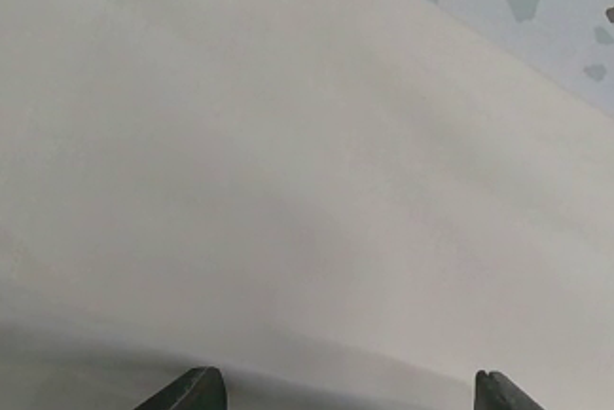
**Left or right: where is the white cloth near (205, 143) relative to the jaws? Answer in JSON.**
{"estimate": "left"}

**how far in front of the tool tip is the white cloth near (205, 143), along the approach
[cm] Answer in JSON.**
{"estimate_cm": 6.0}

